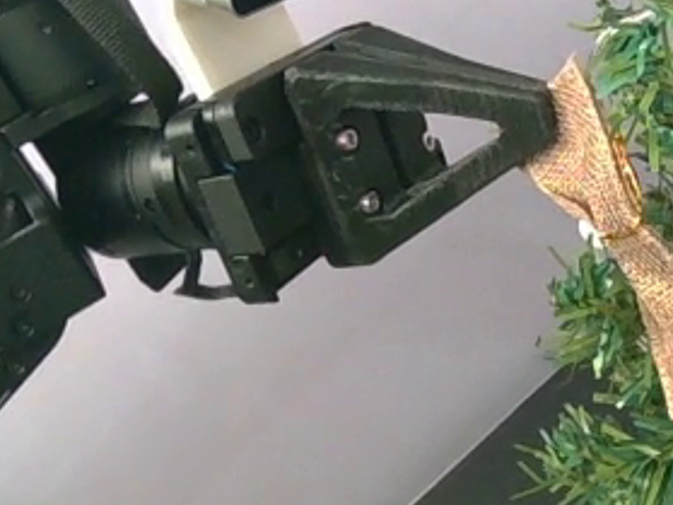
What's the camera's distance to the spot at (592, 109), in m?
Roughly 0.257 metres.
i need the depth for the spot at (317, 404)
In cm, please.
The depth is 80.2 centimetres.
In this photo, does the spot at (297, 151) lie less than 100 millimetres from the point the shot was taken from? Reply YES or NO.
NO.
